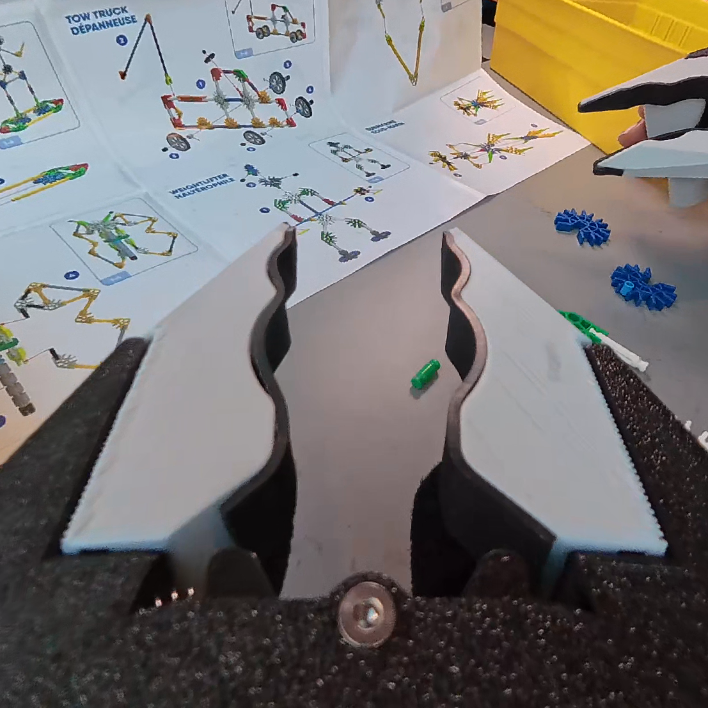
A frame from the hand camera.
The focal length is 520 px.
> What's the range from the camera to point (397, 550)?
19.6 centimeters
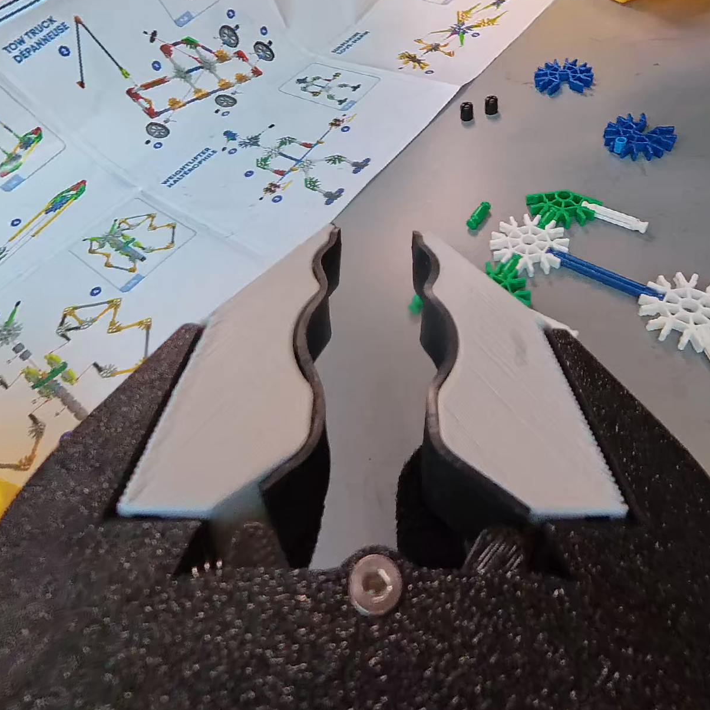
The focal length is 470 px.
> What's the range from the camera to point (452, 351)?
9.4 centimeters
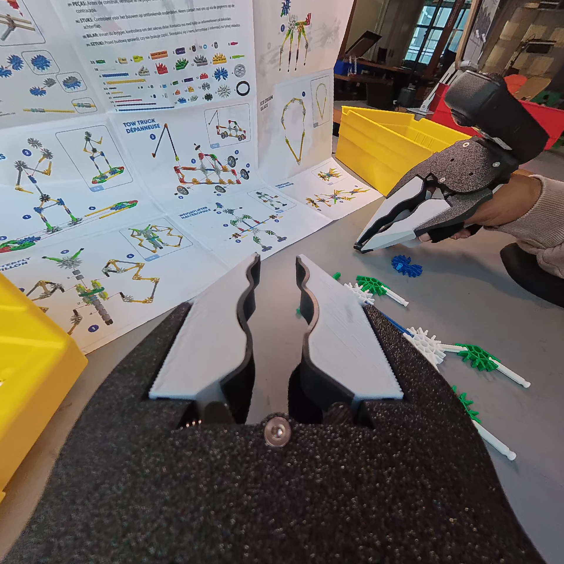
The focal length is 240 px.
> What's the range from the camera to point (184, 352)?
7.5 centimeters
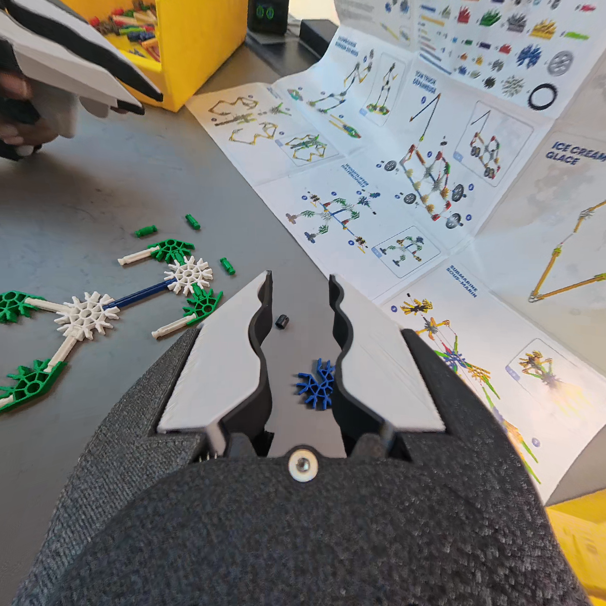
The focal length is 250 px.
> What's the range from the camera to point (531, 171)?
21.8 centimeters
